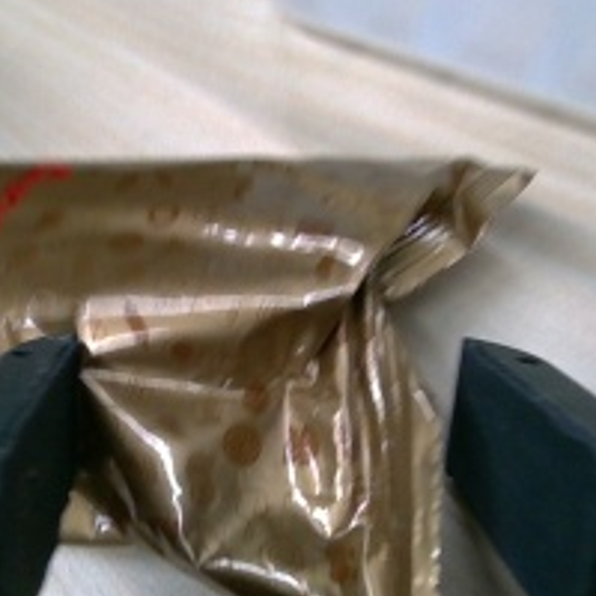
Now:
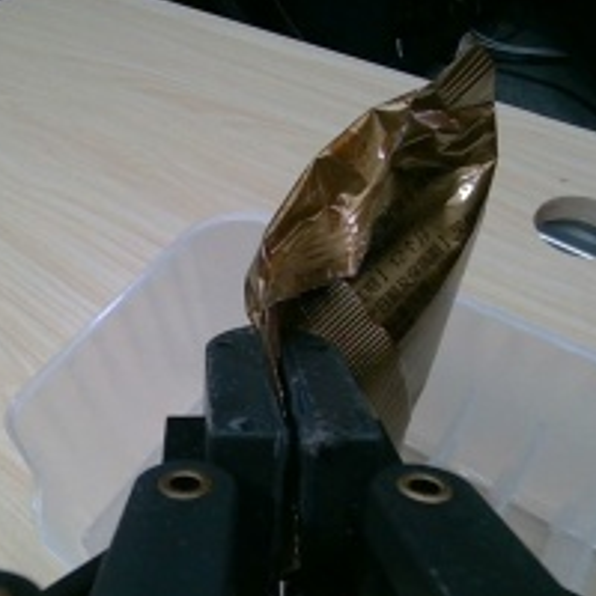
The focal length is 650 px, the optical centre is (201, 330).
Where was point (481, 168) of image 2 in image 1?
moved
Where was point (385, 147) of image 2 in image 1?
moved
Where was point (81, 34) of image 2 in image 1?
out of view
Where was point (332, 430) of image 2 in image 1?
on the gripper
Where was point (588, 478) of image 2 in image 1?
out of view
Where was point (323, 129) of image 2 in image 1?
out of view
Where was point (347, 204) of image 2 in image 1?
moved
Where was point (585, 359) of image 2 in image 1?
out of view
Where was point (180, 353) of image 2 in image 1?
out of view
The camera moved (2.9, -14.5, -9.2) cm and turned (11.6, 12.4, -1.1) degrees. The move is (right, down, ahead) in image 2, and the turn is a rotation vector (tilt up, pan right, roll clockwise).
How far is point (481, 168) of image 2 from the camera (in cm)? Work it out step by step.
Match in image 1: it moved, so can't triangulate
Depth by eye ≈ 9.8 cm
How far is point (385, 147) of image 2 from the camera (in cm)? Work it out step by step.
Match in image 1: it moved, so can't triangulate
Depth by eye ≈ 9.8 cm
